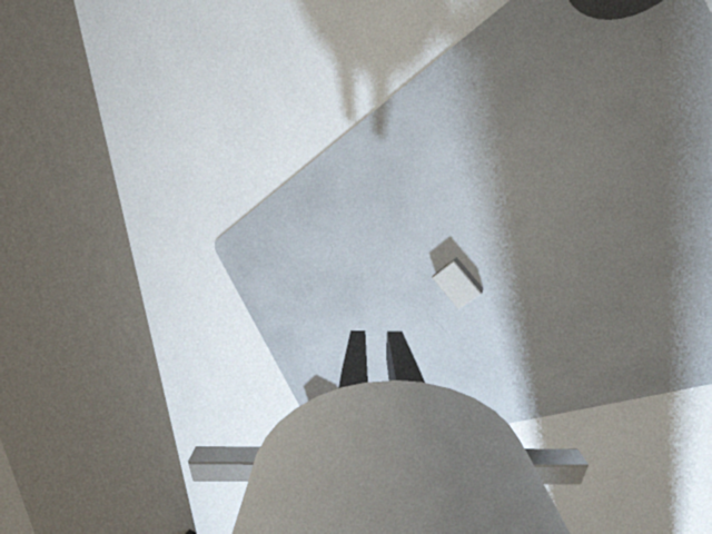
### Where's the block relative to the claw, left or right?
right

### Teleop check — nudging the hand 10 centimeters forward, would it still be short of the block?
no

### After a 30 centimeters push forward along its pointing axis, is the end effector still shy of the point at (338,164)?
no

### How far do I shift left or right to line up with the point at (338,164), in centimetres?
2.3 left

